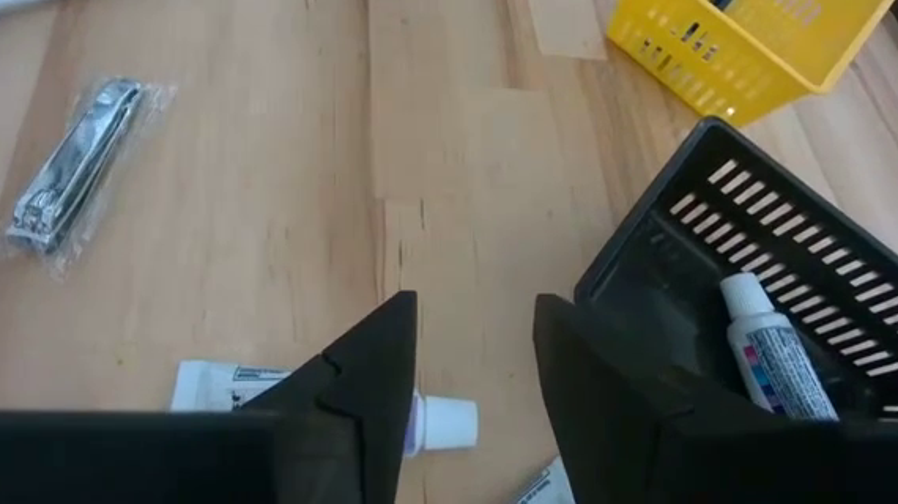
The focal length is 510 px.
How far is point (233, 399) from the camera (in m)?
0.170
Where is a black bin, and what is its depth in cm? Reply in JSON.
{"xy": [821, 300], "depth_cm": 22.1}
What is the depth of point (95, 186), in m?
0.195
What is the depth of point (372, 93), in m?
0.242
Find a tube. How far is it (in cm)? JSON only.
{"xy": [772, 350], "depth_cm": 20.4}
